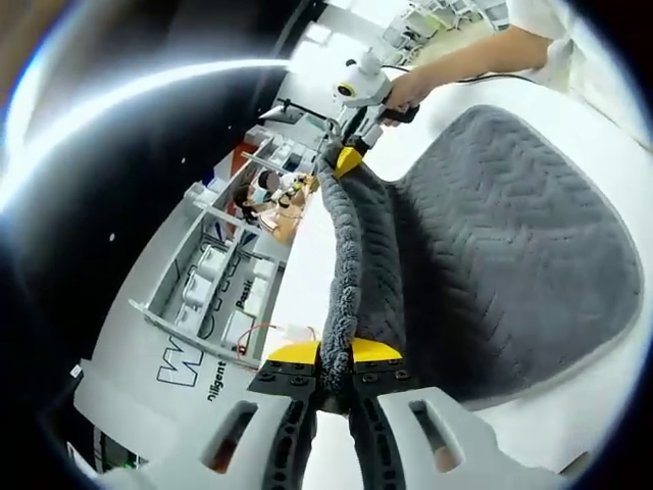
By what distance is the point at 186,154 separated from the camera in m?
2.528

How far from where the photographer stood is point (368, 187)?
28.2 centimetres

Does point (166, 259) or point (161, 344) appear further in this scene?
point (166, 259)

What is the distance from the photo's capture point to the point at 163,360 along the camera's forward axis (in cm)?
160.1

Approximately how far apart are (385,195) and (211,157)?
4.140 metres

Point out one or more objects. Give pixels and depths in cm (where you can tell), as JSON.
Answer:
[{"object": "white tabletop", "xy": [570, 407]}, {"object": "towel", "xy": [490, 256], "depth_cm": 14.6}]

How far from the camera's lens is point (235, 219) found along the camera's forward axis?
2438 millimetres

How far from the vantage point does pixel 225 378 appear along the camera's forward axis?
1.889 meters

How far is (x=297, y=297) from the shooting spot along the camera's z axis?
0.708 metres

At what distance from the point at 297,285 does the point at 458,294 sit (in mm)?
665

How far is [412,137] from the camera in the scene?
389 mm

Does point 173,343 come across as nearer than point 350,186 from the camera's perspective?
No

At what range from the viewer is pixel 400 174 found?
37.3 centimetres

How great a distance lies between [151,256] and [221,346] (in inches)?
62.68

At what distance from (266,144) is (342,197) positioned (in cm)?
444.6

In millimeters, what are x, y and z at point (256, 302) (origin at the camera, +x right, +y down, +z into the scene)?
(-813, 633, 2218)

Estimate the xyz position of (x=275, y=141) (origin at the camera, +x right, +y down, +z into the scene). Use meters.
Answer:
(-1.223, -2.319, 4.334)
